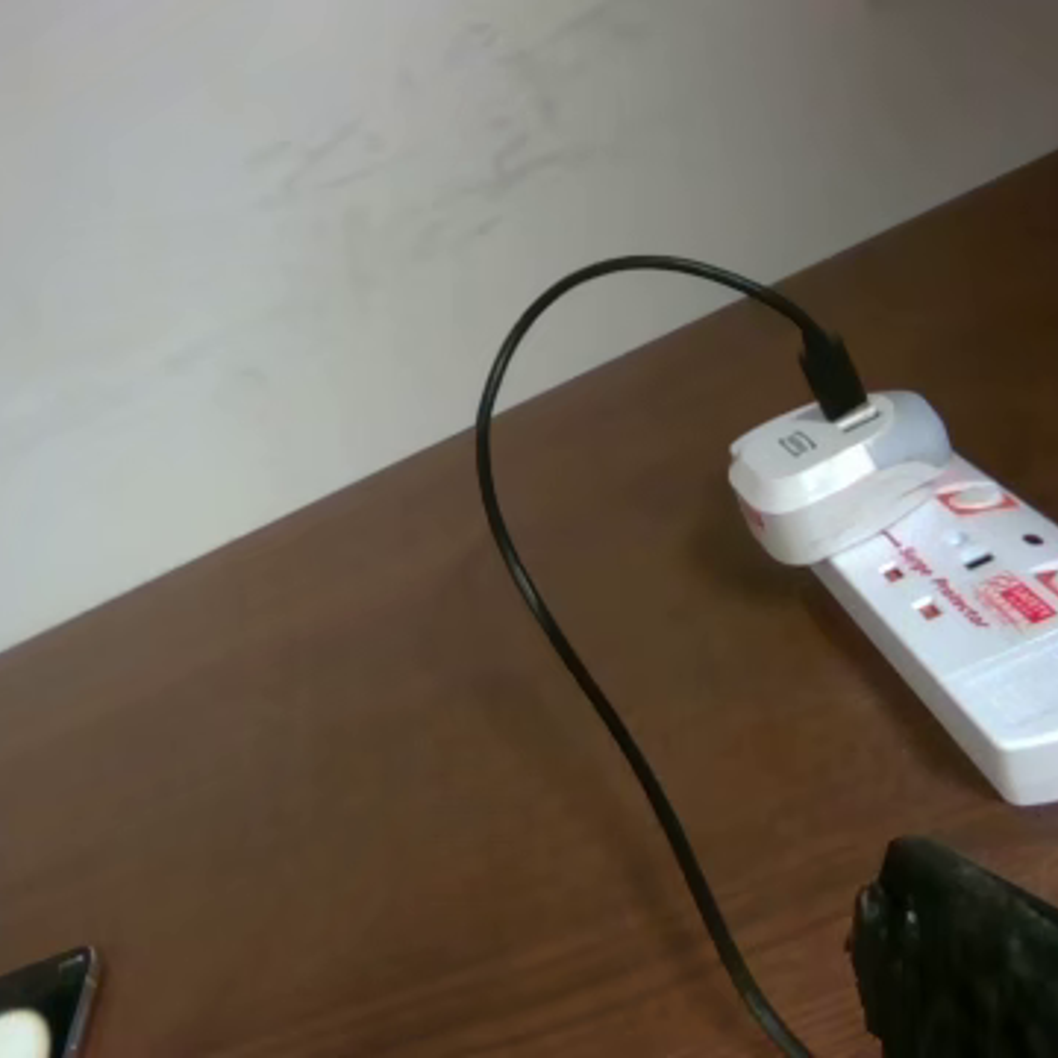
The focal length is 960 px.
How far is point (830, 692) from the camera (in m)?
0.317
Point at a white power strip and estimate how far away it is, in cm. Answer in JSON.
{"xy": [1056, 662], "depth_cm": 25.9}
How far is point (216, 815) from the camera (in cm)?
41.3
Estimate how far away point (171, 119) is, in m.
0.530
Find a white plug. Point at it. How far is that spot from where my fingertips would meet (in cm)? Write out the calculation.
Where the fingertips would meet: pixel (422, 877), depth ≈ 9.5 cm
White plug: pixel (827, 474), depth ≈ 32.2 cm
Ahead = object depth - fingertip depth = 32.2 - 9.5 = 22.7 cm
Right of the fingertips ≈ 13.7 cm
Down from the fingertips ≈ -5.3 cm
Total distance = √(ahead² + right² + down²) = √(22.7² + 13.7² + (-5.3)²) = 27.0 cm
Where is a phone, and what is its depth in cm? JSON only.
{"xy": [24, 1012], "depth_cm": 35.4}
